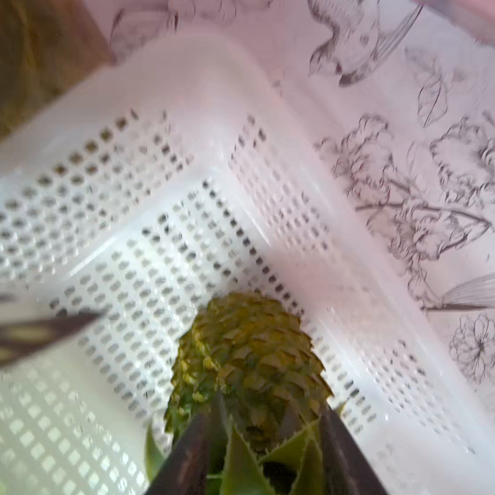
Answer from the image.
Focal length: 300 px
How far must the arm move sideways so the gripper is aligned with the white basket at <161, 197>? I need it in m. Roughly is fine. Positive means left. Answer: 0.09
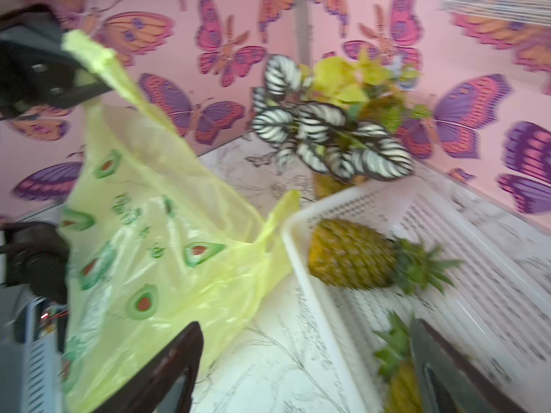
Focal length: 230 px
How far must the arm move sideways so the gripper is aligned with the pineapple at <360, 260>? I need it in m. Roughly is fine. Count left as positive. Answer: -0.08
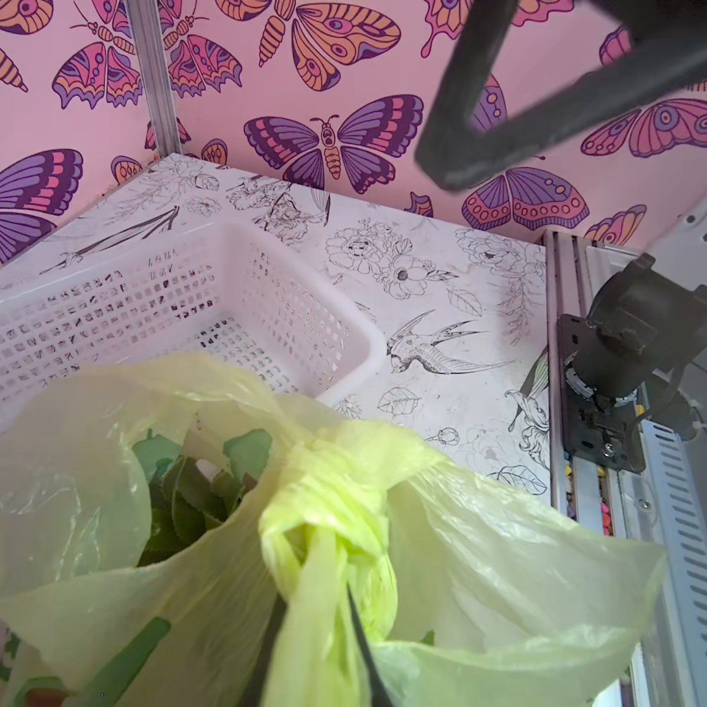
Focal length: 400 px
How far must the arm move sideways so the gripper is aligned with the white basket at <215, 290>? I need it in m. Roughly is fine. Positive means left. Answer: 0.13
